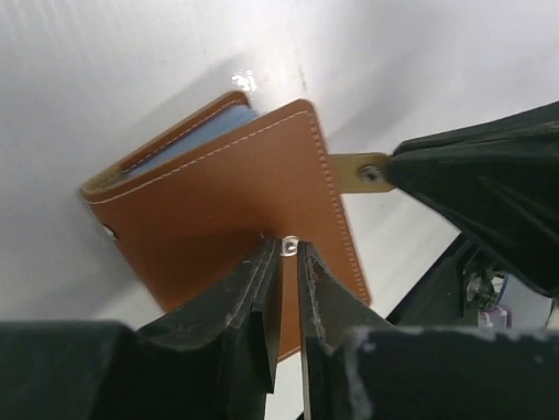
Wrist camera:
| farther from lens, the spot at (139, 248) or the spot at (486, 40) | The spot at (486, 40) |
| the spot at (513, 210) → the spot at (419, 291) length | 7.7 inches |
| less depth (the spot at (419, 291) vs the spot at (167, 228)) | The spot at (167, 228) |
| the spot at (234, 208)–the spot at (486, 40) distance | 11.0 inches |
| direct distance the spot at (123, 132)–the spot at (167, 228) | 1.4 inches |
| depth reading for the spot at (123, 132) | 5.8 inches |
